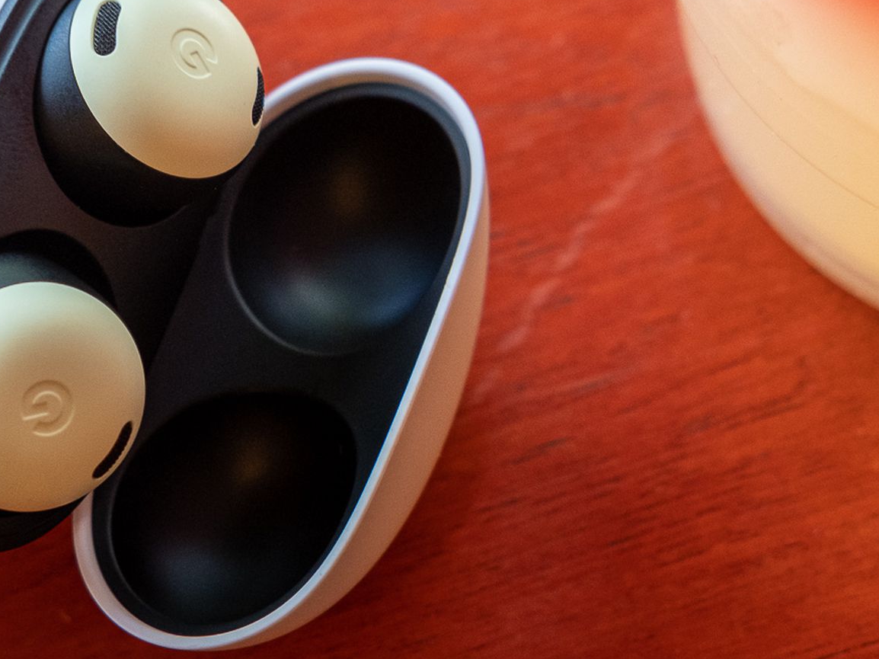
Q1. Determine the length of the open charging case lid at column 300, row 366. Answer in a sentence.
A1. At full length, the open charging case lid at column 300, row 366 measures close to 6.4 cm.

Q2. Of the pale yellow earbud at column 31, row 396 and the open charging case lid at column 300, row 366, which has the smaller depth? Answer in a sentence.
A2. The nearer to the camera, of the pale yellow earbud at column 31, row 396 and the open charging case lid at column 300, row 366, is the pale yellow earbud.

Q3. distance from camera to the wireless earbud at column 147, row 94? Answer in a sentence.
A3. The wireless earbud at column 147, row 94 sits 18.9 cm from the camera.

